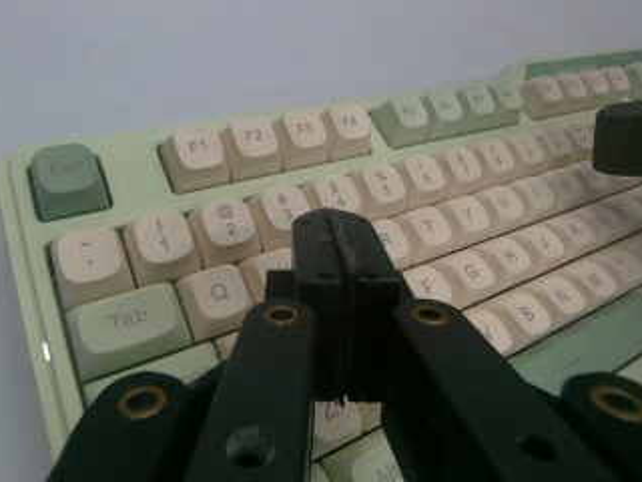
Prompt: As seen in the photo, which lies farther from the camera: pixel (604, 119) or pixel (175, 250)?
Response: pixel (604, 119)

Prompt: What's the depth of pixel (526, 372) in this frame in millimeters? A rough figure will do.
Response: 133

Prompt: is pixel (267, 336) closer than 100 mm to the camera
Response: Yes

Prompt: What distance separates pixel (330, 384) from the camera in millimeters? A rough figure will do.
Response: 79

